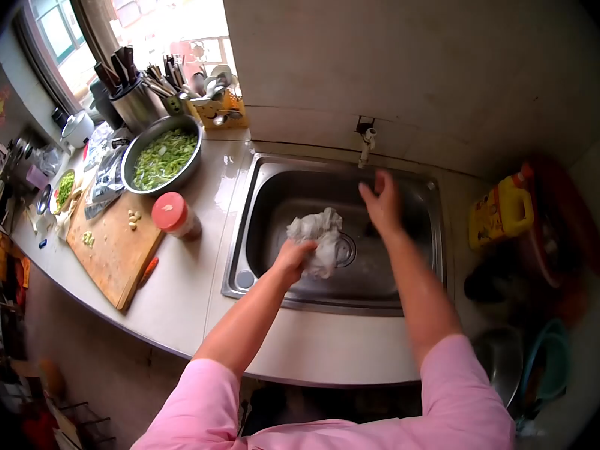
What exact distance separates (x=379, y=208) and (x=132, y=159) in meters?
0.674

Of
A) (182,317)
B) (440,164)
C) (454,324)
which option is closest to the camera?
(454,324)

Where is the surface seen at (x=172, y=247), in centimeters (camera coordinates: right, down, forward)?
(-31.5, 5.9, 50.7)

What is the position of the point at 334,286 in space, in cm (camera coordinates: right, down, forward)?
(10.0, 17.8, 64.7)

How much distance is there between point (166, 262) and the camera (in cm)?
49.7

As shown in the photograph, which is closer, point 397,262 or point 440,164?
point 397,262

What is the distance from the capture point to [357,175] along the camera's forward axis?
0.668 m

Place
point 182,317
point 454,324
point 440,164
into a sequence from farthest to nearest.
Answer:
point 440,164 > point 182,317 > point 454,324

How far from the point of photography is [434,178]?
1.972 ft

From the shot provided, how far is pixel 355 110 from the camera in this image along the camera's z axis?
0.473 meters

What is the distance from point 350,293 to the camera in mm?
625

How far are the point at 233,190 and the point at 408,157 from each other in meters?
0.496

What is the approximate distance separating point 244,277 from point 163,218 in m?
0.221

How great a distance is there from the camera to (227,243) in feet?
1.688

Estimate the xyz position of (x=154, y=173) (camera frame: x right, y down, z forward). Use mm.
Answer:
(-401, -139, 529)

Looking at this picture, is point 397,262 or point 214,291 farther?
point 214,291

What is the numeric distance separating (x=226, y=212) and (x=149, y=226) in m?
0.218

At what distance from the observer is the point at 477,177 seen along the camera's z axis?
2.049ft

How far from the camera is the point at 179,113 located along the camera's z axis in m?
0.557

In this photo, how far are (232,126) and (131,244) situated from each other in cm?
45.0

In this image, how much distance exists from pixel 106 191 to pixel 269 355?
640mm

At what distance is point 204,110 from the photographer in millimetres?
561

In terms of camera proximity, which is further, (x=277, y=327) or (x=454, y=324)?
(x=277, y=327)
